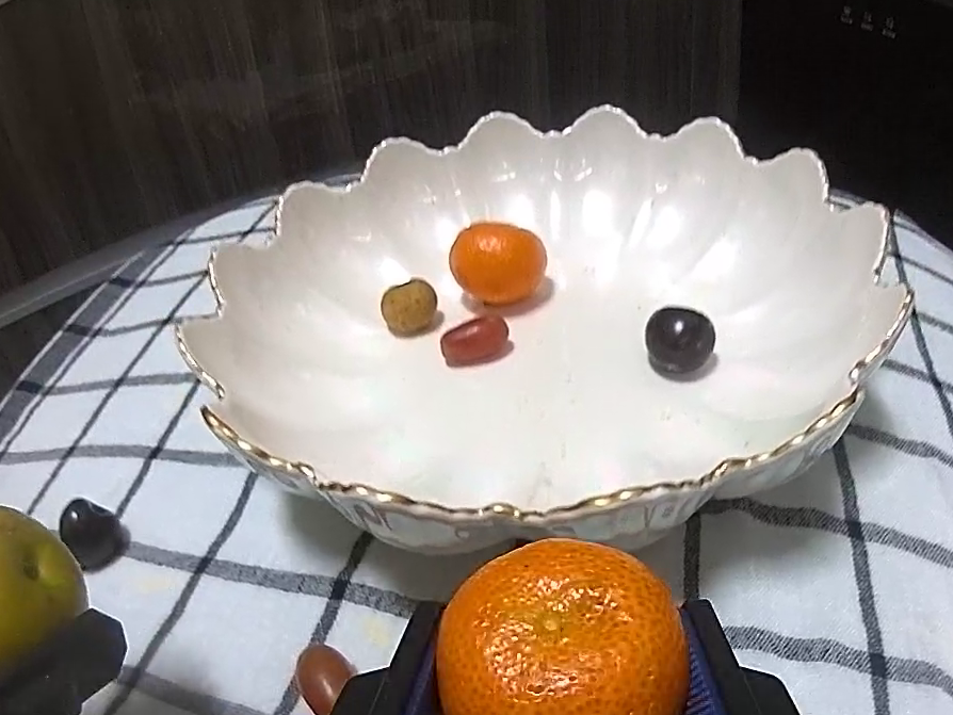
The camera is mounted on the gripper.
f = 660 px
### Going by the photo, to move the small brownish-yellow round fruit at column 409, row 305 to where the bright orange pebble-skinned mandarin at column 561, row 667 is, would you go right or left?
right

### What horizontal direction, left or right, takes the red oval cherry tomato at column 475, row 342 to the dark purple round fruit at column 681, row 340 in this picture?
right

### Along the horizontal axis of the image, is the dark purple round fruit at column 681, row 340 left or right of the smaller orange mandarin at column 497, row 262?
right

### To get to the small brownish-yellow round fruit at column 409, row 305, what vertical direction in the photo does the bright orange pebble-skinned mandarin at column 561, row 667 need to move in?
up

